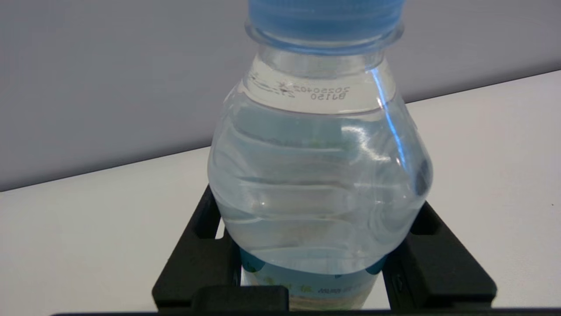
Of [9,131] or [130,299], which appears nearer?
[130,299]

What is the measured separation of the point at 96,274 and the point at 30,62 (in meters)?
0.17

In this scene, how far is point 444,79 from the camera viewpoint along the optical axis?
0.32m

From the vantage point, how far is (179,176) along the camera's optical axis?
0.932ft

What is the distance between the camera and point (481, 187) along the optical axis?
0.24m

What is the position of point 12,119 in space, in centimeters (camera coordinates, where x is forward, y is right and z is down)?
(24.1, -23.4, -3.6)

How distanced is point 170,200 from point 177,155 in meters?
0.06

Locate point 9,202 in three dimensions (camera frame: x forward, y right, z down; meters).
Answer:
(0.278, -0.273, 0.040)

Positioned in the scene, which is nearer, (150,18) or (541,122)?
(150,18)

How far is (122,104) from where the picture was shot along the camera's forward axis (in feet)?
0.83

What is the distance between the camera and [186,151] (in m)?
0.31

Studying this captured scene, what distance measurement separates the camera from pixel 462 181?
251 mm

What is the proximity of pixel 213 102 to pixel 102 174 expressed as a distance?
0.14 metres

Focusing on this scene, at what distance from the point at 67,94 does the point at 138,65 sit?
0.07 m

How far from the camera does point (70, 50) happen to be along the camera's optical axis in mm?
212

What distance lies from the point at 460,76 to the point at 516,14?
7.0 cm

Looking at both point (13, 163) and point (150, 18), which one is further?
point (13, 163)

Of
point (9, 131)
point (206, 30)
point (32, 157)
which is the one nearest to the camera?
point (206, 30)

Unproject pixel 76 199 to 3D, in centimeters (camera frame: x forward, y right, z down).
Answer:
(27.4, -20.4, 3.7)

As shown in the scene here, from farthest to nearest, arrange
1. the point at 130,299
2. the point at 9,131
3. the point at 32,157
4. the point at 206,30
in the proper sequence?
the point at 32,157, the point at 9,131, the point at 206,30, the point at 130,299

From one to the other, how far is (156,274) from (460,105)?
0.35 m

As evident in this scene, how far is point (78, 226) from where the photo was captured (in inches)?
9.93

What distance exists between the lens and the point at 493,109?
0.31 m
